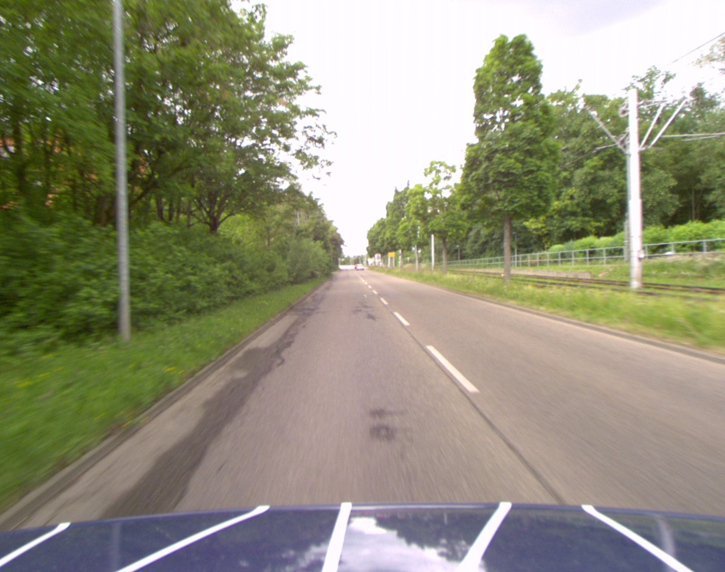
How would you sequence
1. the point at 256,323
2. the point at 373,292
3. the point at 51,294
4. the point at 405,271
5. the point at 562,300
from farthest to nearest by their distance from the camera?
the point at 405,271
the point at 373,292
the point at 562,300
the point at 256,323
the point at 51,294

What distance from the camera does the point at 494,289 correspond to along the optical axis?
18.5m

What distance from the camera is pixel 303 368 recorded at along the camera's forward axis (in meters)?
7.72

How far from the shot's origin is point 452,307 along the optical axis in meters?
16.7

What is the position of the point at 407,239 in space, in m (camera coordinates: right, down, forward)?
(4.12, -4.38, 43.79)

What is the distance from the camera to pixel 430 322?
12.9 meters

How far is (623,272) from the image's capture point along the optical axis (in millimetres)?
27495

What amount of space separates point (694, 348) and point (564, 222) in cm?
4115

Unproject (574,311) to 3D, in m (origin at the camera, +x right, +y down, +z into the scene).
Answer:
(5.27, 0.62, 12.00)

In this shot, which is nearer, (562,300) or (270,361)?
(270,361)

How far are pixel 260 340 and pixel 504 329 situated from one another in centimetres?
571

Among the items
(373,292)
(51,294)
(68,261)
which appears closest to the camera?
(51,294)

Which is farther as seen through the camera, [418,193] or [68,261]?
[418,193]

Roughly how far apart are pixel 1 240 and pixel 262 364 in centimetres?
528

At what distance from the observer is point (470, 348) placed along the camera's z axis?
29.8 ft

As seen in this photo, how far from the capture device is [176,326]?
1080cm

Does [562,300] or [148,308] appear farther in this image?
[562,300]

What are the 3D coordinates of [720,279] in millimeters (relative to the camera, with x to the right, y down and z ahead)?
(15160, -305, 20532)

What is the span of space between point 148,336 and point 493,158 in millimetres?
13767

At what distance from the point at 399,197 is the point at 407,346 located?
48479mm

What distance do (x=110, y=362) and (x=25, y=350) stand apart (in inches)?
48.4

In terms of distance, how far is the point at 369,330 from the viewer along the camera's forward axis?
11858mm

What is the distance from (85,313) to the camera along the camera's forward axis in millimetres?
7323
